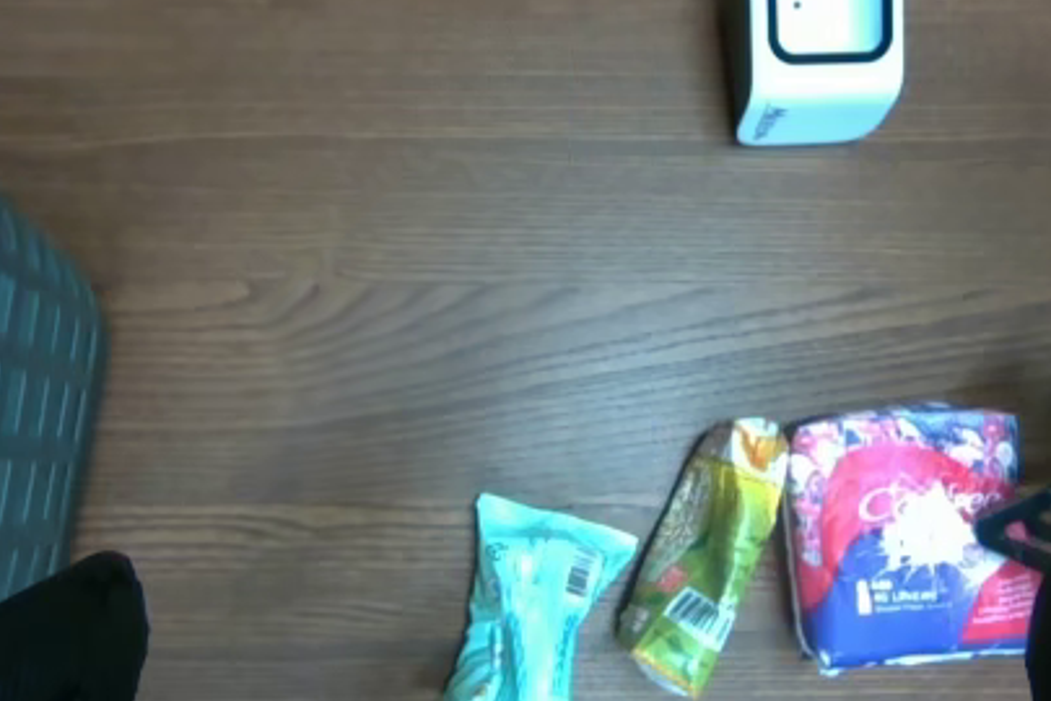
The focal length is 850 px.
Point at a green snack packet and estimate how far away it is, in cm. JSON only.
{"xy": [709, 538], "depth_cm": 42.8}
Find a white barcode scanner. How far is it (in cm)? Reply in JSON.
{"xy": [813, 6], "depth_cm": 46.7}
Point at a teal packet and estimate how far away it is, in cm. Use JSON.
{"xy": [554, 556], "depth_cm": 43.2}
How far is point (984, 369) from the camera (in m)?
0.51
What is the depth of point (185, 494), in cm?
45.0
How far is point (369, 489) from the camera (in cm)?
45.9
